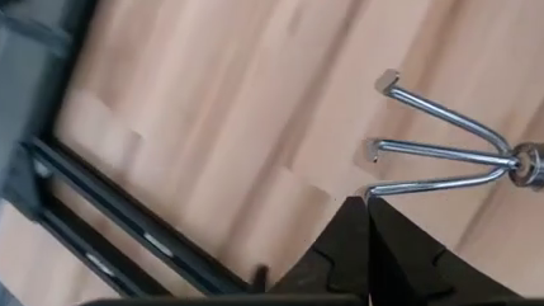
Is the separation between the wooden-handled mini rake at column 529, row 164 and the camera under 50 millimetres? no
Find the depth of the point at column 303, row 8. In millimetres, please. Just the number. 311
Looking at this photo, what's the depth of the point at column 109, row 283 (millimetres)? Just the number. 380
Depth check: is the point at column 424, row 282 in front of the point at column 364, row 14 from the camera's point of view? yes
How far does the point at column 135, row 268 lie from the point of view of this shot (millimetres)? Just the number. 374
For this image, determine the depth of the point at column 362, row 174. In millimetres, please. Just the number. 293
